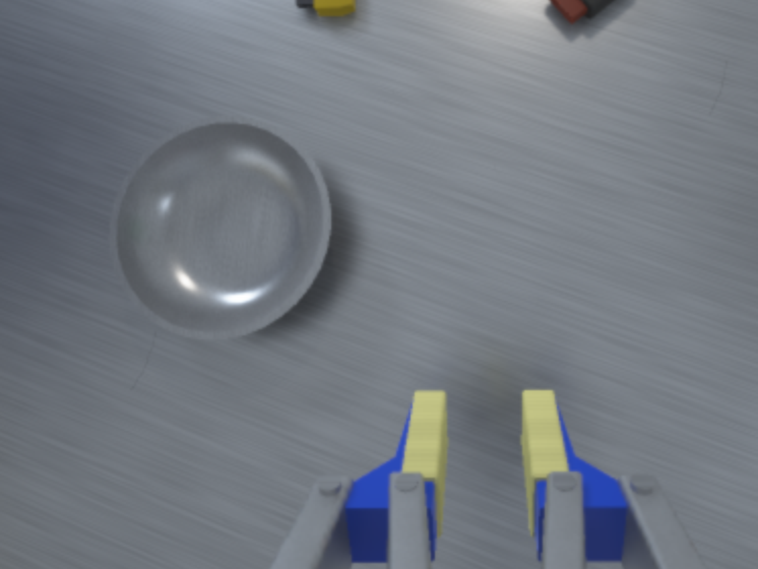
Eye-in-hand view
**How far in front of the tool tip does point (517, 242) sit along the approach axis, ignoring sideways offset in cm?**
11.3

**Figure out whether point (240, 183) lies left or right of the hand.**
left

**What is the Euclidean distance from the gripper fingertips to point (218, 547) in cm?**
16.1

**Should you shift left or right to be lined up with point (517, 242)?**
right

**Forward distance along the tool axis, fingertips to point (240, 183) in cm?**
12.8

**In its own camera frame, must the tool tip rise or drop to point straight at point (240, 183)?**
up

